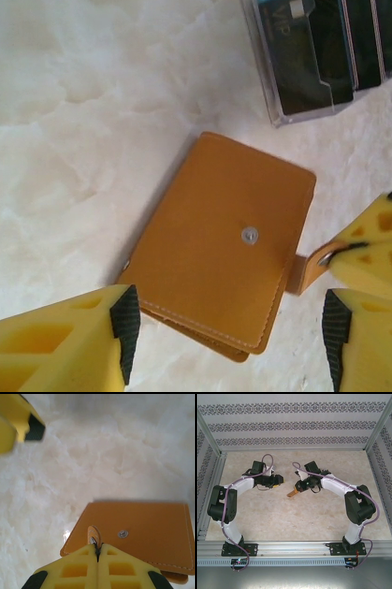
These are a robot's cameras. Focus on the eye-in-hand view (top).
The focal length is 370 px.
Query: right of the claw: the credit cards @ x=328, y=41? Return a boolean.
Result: true
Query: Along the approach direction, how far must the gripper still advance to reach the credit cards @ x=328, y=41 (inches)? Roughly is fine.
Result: Around 8in forward.
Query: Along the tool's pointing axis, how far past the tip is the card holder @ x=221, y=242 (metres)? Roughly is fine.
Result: I'd say 0.09m.
